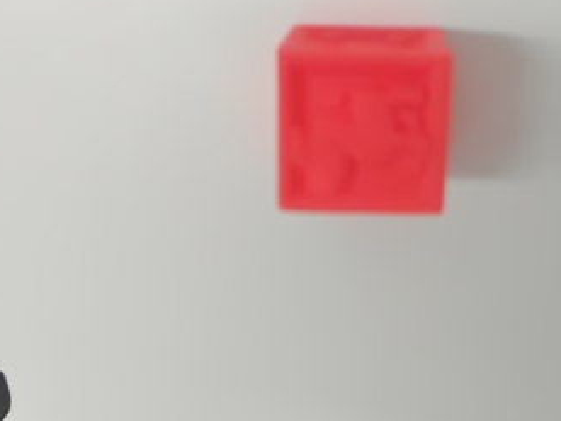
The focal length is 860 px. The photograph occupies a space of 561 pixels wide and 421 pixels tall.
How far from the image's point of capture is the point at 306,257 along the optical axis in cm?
33.8

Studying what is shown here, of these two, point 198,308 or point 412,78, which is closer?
point 412,78

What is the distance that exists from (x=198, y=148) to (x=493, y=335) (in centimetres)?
13.8

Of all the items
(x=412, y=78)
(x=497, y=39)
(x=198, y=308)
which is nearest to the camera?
(x=412, y=78)

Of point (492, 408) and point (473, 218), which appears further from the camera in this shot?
point (492, 408)

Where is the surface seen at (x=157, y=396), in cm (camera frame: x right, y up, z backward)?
(-5.0, -7.6, -36.4)

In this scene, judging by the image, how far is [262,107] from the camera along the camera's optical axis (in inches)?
12.64

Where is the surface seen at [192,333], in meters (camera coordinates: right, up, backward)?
(-0.035, -0.049, -0.353)

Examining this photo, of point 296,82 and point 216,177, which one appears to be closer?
point 296,82

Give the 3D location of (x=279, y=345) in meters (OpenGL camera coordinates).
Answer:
(0.000, -0.054, -0.351)

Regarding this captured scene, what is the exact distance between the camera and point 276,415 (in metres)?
0.362

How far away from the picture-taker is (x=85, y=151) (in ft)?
1.094

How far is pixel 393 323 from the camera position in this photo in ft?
1.127

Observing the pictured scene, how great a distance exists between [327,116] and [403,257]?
0.289 feet

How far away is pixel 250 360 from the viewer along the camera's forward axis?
0.355 metres

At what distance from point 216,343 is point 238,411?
3.2cm

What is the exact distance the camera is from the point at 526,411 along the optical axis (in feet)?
1.150

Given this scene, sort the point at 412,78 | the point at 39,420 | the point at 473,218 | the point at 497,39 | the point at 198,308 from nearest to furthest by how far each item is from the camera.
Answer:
the point at 412,78, the point at 497,39, the point at 473,218, the point at 198,308, the point at 39,420

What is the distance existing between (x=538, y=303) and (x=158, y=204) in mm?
153

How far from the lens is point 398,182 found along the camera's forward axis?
10.75 inches

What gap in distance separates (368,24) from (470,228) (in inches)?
3.45

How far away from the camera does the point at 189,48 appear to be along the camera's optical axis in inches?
12.47

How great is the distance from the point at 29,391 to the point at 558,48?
0.820ft
